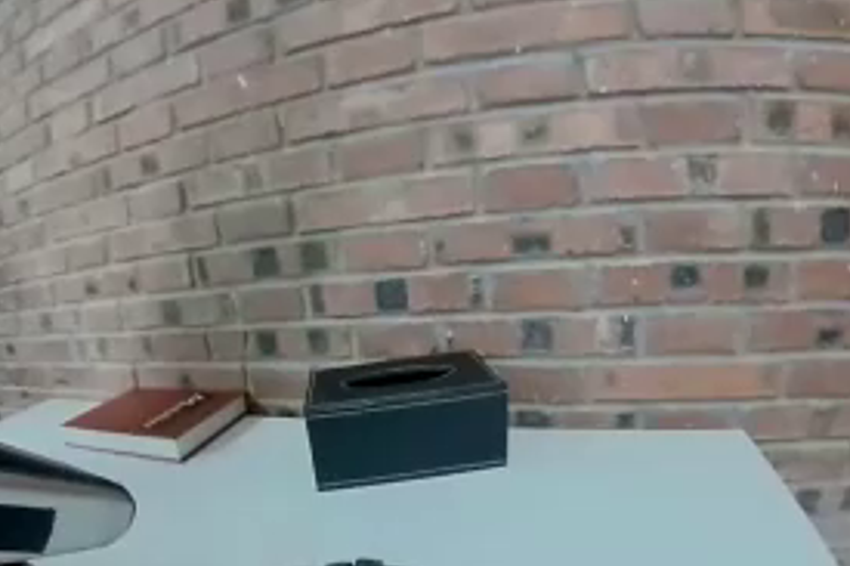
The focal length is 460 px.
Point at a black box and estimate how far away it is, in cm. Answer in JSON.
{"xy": [394, 422], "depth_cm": 44.2}
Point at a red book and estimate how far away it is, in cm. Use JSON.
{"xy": [165, 425], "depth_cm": 59.3}
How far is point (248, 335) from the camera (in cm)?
66.3
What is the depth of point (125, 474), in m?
0.531
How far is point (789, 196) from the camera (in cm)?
39.2
